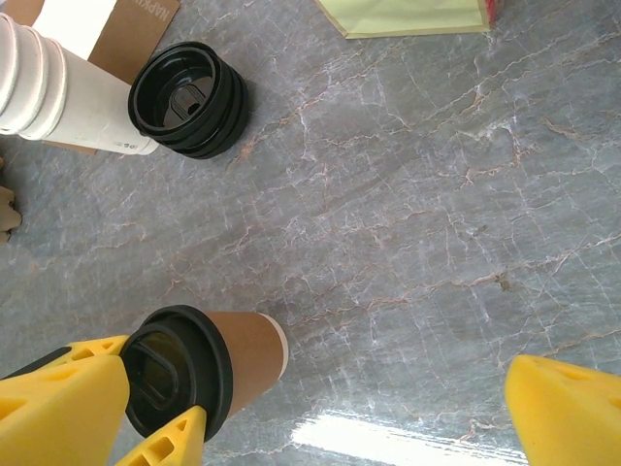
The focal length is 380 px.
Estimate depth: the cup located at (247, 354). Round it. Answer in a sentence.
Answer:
Seen from the camera, the cup located at (247, 354) lies at a depth of 26cm.
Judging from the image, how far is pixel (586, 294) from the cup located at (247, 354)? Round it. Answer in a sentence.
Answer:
Going straight from pixel (586, 294) to the cup located at (247, 354) covers 21cm.
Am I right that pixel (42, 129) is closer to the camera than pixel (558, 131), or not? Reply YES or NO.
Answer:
NO.
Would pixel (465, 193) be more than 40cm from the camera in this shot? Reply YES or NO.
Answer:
NO.
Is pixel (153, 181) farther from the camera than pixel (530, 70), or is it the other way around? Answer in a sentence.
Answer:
As for pixel (153, 181) and pixel (530, 70), the farther away is pixel (153, 181).
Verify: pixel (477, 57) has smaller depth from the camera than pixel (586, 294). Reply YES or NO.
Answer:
NO.
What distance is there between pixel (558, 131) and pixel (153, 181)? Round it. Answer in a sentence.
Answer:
Between pixel (558, 131) and pixel (153, 181), the distance is 37cm.
